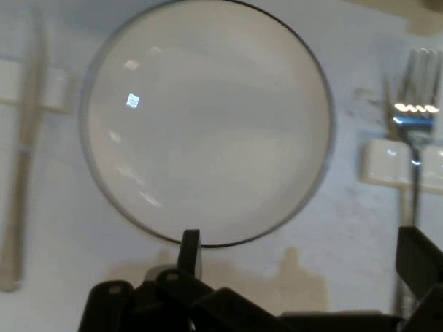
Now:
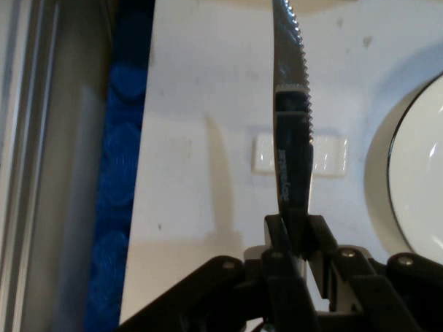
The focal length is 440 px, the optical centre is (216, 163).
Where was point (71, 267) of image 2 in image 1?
out of view
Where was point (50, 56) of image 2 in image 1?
out of view
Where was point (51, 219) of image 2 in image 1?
out of view
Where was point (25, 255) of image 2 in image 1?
out of view
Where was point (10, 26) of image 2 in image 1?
out of view
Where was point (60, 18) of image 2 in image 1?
out of view
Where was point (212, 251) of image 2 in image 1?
out of view
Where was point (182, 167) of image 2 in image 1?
out of view
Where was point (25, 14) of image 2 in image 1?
out of view
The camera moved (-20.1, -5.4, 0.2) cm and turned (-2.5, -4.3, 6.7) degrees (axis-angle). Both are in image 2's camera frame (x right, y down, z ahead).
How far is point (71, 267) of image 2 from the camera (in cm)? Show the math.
Match in image 1: out of view, so can't triangulate
Depth: about 70.0 cm
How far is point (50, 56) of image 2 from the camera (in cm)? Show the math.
Match in image 1: out of view, so can't triangulate
Depth: about 46.8 cm
